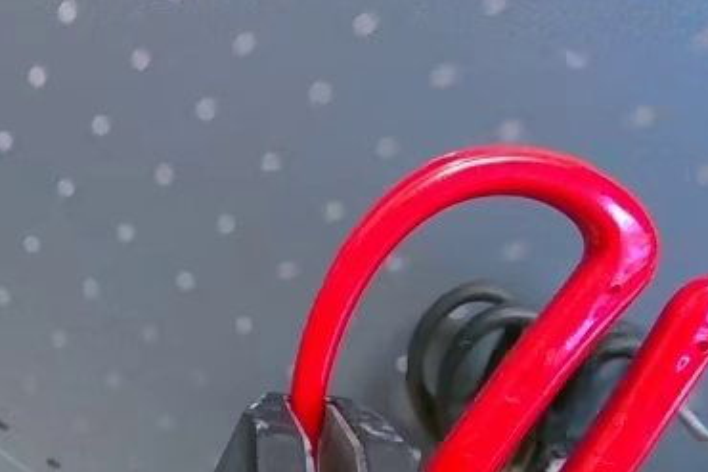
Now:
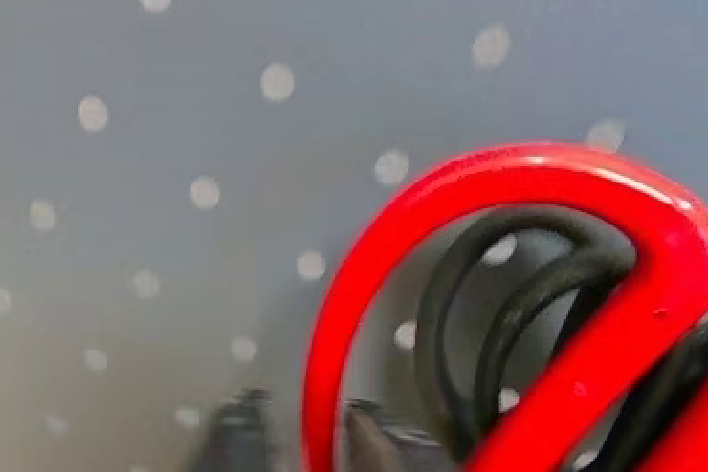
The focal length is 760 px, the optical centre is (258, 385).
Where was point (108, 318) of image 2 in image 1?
[224, 345]
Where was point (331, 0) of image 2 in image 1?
[377, 172]
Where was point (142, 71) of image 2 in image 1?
[269, 201]
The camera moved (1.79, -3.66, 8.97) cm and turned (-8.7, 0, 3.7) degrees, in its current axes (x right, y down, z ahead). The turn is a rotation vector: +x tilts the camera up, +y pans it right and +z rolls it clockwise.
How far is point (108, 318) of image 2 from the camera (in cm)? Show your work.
Same point in image 1: (224, 345)
Lens distortion: small
Without the rotation = (224, 345) rotated by (8.7, 0, -3.7) degrees = (217, 230)
Disparity in x = 217 - 108 = 109 px
Pixels from centre = 217 - 258 = -41 px
Depth = (focal length * move right - pixels from centre * move ahead) / disparity = (760 * 1.79 - (-41) * 8.97) / 109 = (1360.4 - (-367.77)) / 109 = 1728.17 / 109 = 15.9 cm
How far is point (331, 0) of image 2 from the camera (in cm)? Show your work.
Same point in image 1: (377, 172)
Lens distortion: small
Without the rotation = (377, 172) rotated by (8.7, 0, -3.7) degrees = (365, 33)
Disparity in x = 365 - 331 = 34 px
Pixels from centre = 365 - 258 = 107 px
Depth = (focal length * move right - pixels from centre * move ahead) / disparity = (760 * 1.79 - 107 * 8.97) / 34 = (1360.4 - 959.79) / 34 = 400.61 / 34 = 11.8 cm
